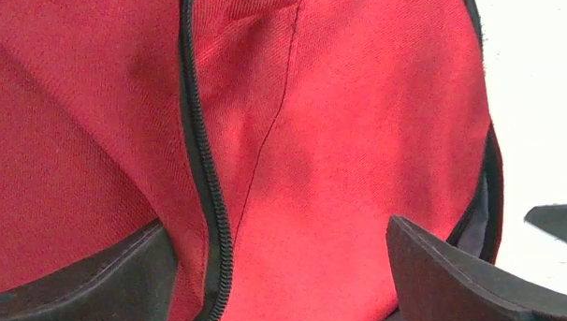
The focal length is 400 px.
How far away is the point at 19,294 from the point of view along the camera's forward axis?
0.253 ft

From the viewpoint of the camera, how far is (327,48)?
0.188 m

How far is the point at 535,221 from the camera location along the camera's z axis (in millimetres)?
221

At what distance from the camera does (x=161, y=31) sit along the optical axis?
14.8cm

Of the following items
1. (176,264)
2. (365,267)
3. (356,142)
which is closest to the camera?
(176,264)

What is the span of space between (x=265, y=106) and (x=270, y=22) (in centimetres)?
3.5

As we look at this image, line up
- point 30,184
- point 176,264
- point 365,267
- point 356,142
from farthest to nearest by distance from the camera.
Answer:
point 365,267, point 356,142, point 30,184, point 176,264

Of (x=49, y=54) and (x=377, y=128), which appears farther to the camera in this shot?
(x=377, y=128)

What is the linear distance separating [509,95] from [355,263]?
210mm

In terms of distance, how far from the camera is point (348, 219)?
0.222 metres

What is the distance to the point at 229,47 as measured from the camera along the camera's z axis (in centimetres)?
16.4

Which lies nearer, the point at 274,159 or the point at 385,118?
the point at 274,159

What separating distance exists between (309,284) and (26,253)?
13.9 centimetres

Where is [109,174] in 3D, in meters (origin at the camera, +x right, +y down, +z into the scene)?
(-0.072, 0.006, 0.167)

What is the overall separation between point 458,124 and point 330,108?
0.105 m

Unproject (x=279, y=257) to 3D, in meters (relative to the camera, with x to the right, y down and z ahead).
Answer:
(-0.002, 0.050, 0.205)

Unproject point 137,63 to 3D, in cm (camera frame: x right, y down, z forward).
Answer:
(-5.4, -3.6, 14.9)

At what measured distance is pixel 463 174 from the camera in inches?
10.49

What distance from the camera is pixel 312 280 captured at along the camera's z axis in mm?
227

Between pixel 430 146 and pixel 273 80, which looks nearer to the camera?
pixel 273 80

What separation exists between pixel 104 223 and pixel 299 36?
0.379ft

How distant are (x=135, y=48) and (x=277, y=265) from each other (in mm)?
122

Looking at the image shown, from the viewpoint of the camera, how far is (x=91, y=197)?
168 mm
